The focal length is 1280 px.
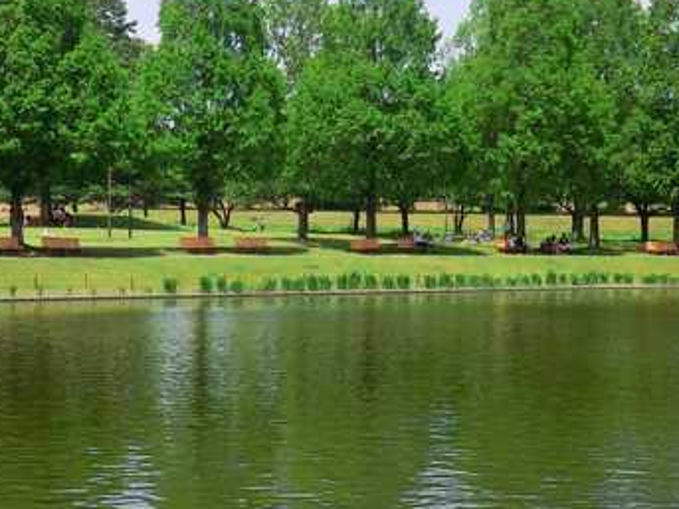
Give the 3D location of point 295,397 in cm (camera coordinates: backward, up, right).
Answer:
(-3742, -418, -127)

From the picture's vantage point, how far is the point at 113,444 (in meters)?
30.3

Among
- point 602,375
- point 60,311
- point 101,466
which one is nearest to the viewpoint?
point 101,466

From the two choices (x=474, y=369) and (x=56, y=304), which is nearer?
(x=474, y=369)

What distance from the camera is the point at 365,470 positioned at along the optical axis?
2741 centimetres

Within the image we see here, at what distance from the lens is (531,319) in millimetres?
62700

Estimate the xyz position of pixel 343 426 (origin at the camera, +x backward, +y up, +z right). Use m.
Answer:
(-32.54, -4.40, 0.10)

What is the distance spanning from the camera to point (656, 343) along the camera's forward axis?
5154 cm

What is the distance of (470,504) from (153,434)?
10.1 m

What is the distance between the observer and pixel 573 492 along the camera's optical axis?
25.4m

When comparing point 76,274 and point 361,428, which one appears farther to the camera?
point 76,274

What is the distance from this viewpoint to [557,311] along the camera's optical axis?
221ft

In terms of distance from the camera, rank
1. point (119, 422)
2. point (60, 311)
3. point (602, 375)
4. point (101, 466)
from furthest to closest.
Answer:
point (60, 311)
point (602, 375)
point (119, 422)
point (101, 466)

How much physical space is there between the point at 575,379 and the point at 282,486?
57.6ft

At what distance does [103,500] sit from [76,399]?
1239cm

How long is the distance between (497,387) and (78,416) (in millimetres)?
13047

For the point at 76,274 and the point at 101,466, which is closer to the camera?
the point at 101,466

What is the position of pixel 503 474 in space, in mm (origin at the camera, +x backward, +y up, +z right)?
(-26984, -4679, 3499)

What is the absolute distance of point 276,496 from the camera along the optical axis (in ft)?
82.5

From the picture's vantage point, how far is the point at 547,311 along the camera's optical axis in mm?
67417

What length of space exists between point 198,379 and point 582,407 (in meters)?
12.5

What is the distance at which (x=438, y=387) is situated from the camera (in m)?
39.4

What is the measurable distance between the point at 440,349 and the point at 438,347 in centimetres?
66
